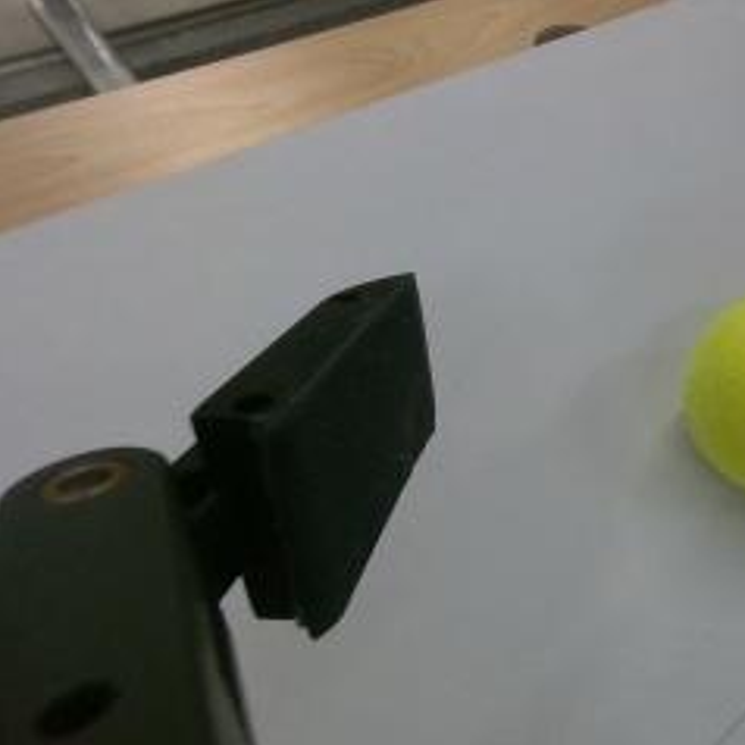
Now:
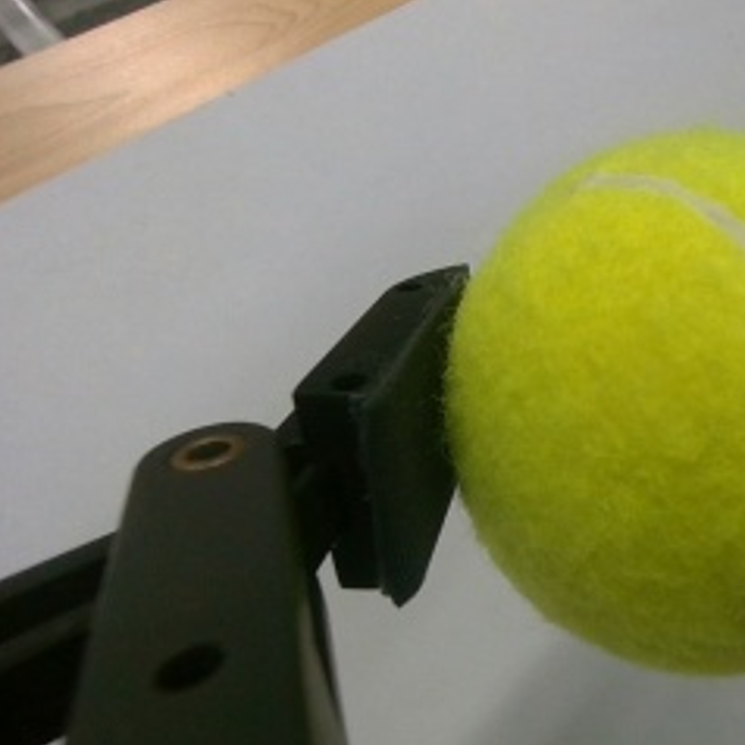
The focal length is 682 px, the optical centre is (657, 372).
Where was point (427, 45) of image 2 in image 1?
[520, 92]
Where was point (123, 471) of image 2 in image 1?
hidden
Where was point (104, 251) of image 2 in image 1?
[247, 223]
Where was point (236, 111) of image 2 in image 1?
[360, 126]
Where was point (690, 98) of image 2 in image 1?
[738, 153]
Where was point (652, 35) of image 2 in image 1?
[708, 103]
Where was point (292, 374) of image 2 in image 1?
hidden
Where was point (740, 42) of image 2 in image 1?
out of view
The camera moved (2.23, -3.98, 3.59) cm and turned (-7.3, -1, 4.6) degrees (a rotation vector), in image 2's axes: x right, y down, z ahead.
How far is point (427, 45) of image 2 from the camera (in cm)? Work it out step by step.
Same point in image 1: (520, 92)
Lens distortion: small
Corrected for the turn = (520, 92) rotated by (7.3, 1, -4.6) degrees = (497, -2)
Disparity in x = 497 - 427 = 70 px
Pixels from centre = 497 - 657 = -160 px
Depth = (focal length * move right - pixels from centre * move ahead) / disparity = (682 * 2.23 - (-160) * 3.59) / 70 = (1520.86 - (-574.4)) / 70 = 2095.26 / 70 = 29.9 cm
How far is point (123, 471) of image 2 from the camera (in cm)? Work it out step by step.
Same point in image 1: hidden, so can't triangulate
Estimated depth ~ 19.5 cm
